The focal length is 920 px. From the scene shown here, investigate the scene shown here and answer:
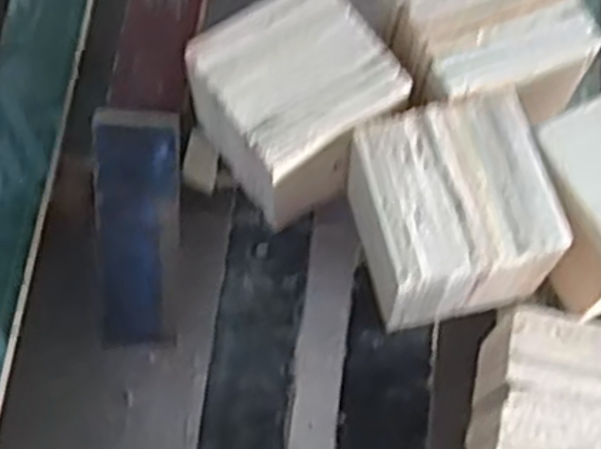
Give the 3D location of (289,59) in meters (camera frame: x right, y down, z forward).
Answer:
(-0.007, -0.092, 0.519)

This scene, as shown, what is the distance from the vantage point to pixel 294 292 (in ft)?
1.85

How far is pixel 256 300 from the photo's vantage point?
56.3cm

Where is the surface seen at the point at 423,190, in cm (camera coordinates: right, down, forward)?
(6.4, -1.8, 49.0)

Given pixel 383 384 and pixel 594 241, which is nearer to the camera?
pixel 594 241

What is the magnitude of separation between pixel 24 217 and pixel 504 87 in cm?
30.0

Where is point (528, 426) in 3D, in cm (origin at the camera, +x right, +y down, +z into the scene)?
(10.8, 9.6, 44.0)

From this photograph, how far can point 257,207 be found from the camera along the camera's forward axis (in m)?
0.58

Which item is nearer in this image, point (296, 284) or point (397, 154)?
point (397, 154)

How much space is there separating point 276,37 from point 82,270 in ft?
0.77

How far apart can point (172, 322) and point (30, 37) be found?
0.719ft

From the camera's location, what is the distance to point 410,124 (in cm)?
50.4

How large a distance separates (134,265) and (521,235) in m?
0.26

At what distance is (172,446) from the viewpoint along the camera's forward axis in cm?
64.7

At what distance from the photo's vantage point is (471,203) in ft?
1.59

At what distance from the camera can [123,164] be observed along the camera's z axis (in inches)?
23.42

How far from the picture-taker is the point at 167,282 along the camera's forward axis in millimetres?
629

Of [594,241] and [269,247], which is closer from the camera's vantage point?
[594,241]

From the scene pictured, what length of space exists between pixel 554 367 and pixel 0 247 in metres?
0.34

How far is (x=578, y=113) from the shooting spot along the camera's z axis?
0.51 metres

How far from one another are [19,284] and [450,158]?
0.27 meters

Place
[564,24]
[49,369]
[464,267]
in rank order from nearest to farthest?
[464,267]
[564,24]
[49,369]

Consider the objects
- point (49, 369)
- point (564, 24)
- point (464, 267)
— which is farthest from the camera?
point (49, 369)
